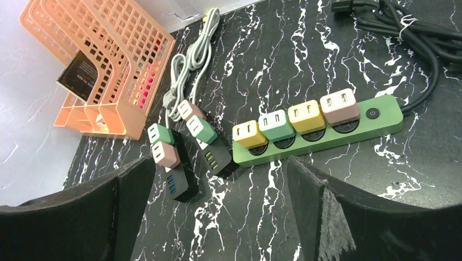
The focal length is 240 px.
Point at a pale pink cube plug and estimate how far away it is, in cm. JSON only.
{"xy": [339, 106], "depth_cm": 28.9}
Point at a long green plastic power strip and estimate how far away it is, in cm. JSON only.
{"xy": [389, 122], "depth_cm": 29.8}
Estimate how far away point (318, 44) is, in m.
0.430
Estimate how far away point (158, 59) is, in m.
0.667
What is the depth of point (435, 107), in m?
0.302
